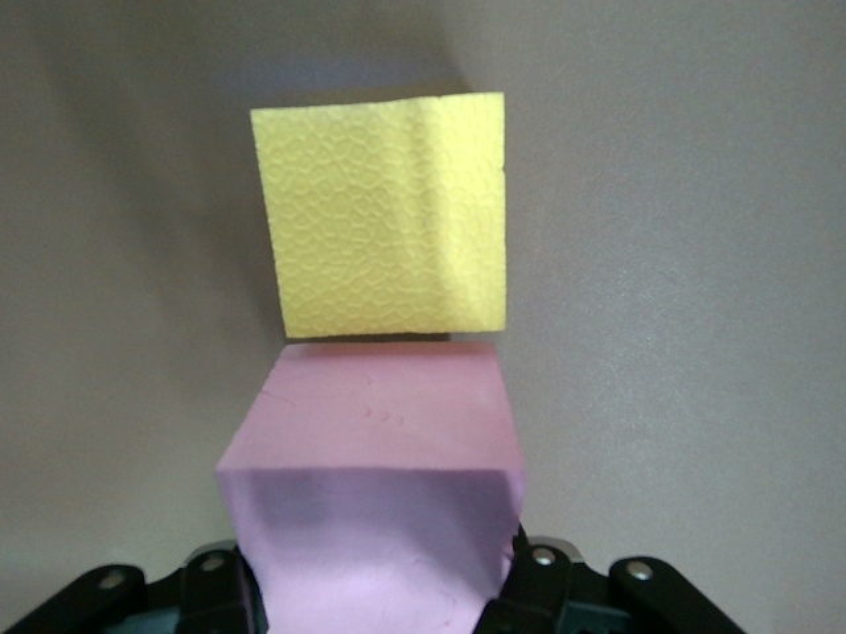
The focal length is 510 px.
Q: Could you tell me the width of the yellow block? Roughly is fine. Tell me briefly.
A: Best guess: 60mm.
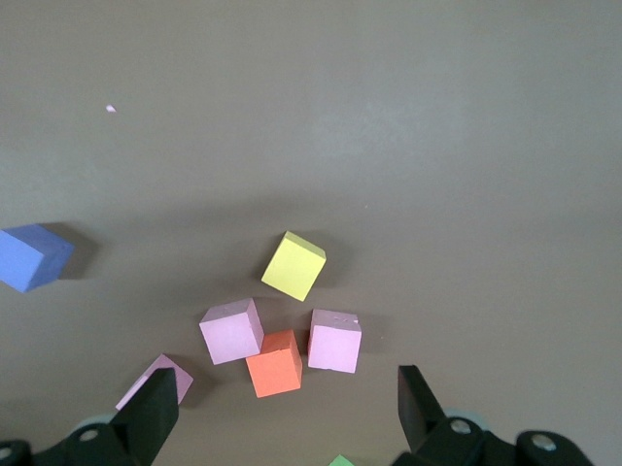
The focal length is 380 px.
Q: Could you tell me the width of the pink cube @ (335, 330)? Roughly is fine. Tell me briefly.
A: Best guess: 63mm.
